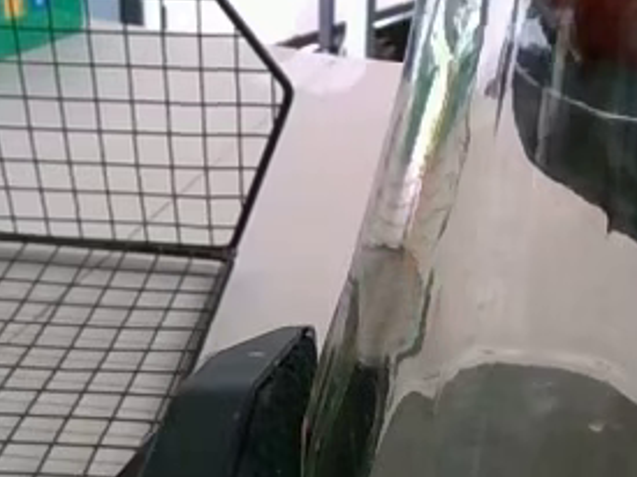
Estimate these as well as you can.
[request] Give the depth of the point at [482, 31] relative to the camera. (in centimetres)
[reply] 7.3 centimetres
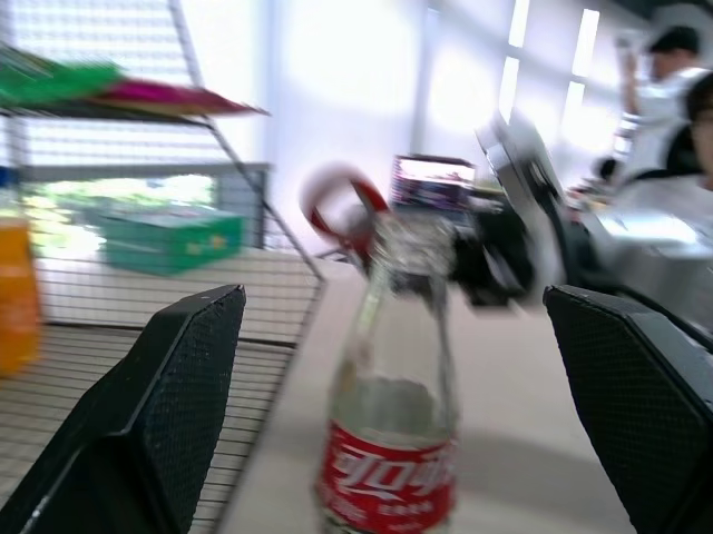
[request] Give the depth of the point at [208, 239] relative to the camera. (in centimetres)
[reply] 65.8 centimetres
